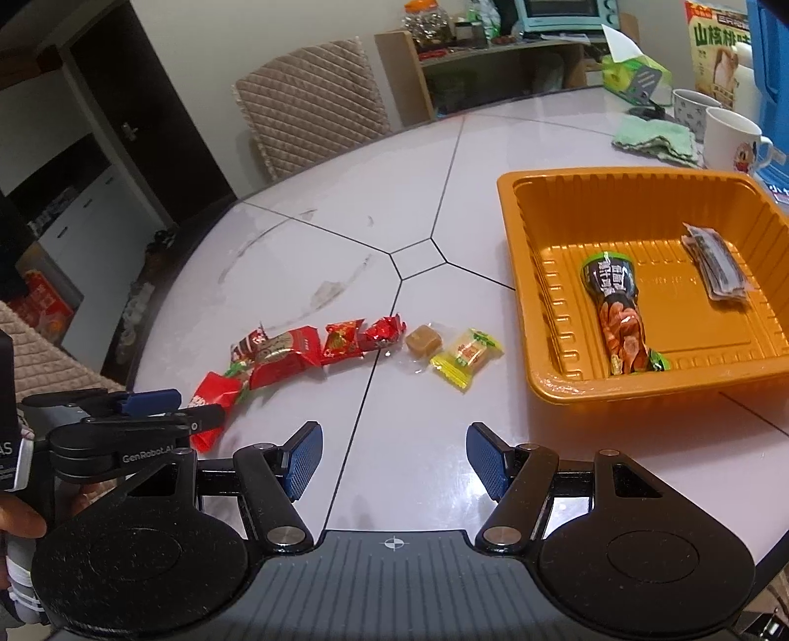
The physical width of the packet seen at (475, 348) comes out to 2.6 centimeters.
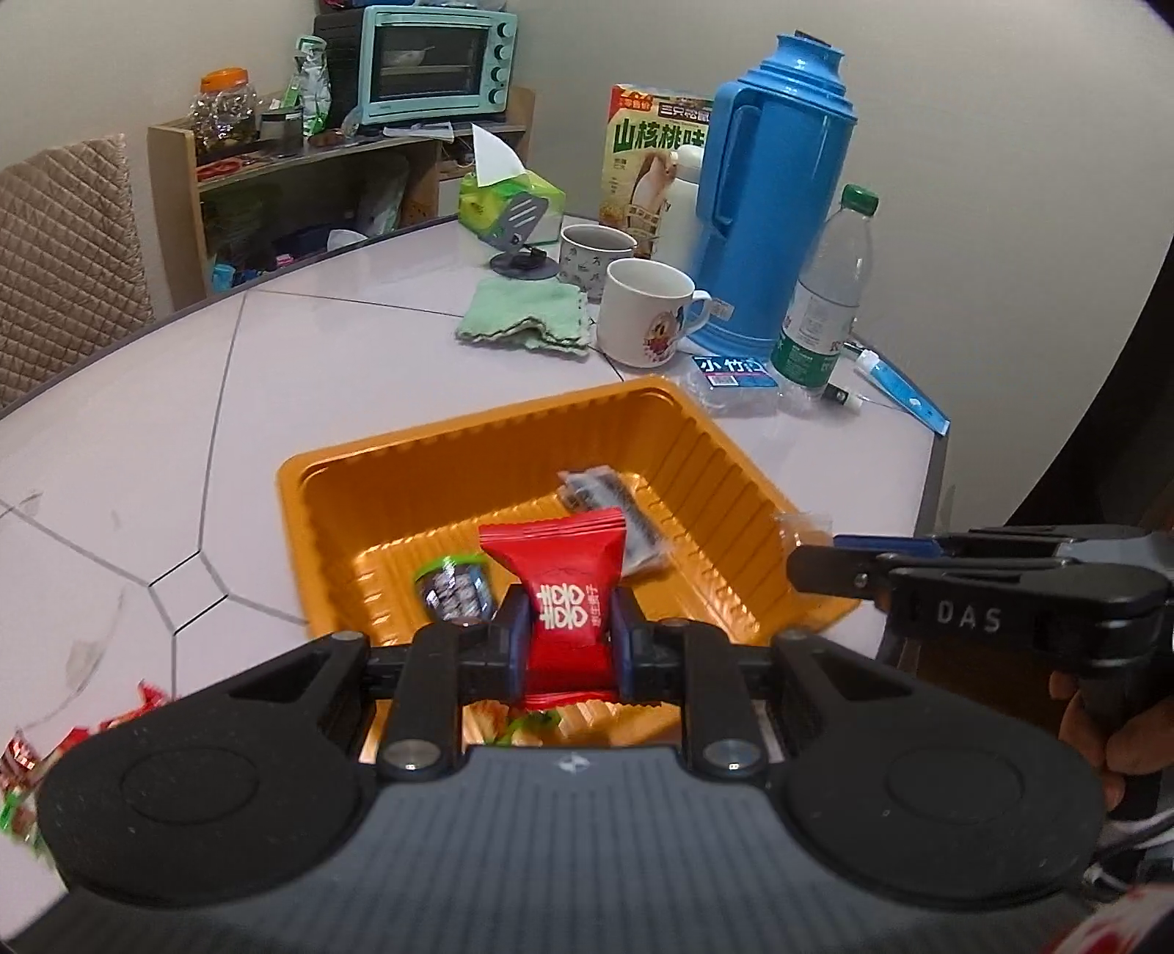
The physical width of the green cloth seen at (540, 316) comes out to 11.8 centimeters.
